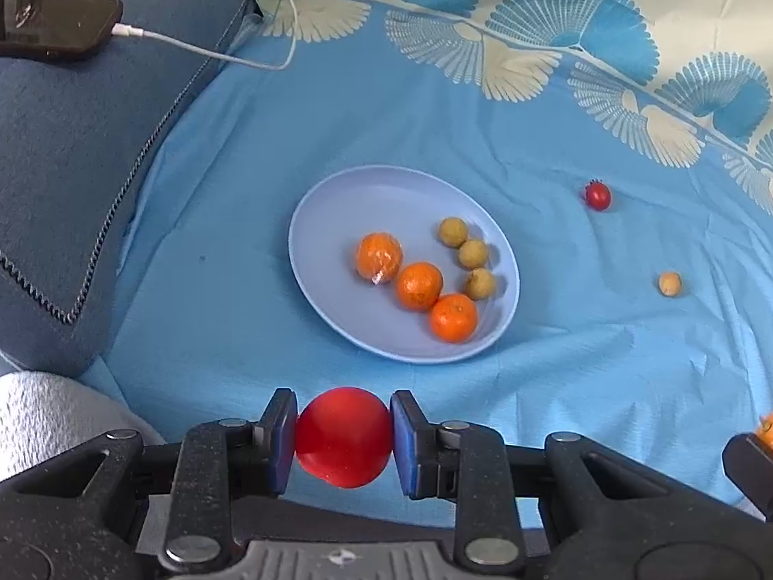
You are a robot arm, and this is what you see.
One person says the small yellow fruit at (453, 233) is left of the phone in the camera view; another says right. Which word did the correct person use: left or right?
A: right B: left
A

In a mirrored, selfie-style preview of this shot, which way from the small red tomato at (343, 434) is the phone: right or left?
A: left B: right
B

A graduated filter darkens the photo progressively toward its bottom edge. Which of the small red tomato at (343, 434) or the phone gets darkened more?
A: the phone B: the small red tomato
B

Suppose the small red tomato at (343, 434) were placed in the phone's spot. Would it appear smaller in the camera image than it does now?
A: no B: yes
B

